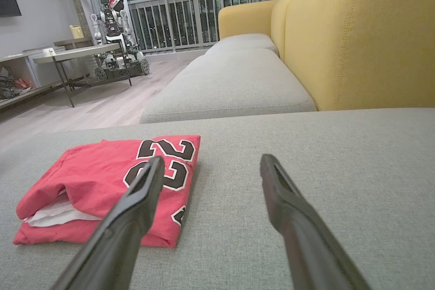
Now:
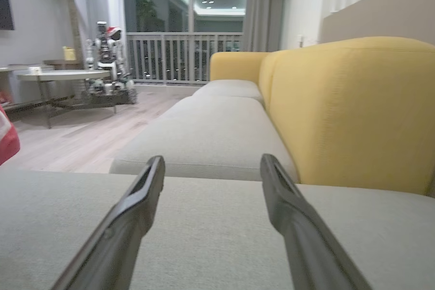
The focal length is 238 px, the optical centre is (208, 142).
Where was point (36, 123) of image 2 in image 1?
[60, 103]
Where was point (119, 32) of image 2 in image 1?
[121, 1]
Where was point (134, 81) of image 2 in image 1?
[144, 52]
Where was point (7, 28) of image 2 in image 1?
[13, 14]
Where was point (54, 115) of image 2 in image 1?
[74, 94]
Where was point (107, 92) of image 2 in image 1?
[120, 66]
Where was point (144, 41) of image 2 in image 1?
[147, 8]
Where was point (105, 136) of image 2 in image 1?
[126, 107]
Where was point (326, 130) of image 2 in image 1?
[343, 57]
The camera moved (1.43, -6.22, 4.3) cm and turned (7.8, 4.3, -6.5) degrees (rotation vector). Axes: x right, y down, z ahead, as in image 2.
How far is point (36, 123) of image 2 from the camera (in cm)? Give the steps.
Match in image 1: (60, 103)
Lens distortion: small
With the camera's turn undone = (60, 103) rotated by (-7.8, -4.3, 6.5) degrees = (41, 117)
Parallax in y = 117 - 123 = -6 px, too small to triangulate
Depth by eye ≈ 224.2 cm
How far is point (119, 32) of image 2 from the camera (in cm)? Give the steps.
Match in image 1: (121, 1)
Lens distortion: small
With the camera's turn undone = (121, 1) rotated by (-7.8, -4.3, 6.5) degrees = (121, 29)
Parallax in y = 29 - 32 = -3 px, too small to triangulate
Depth by eye ≈ 342.8 cm
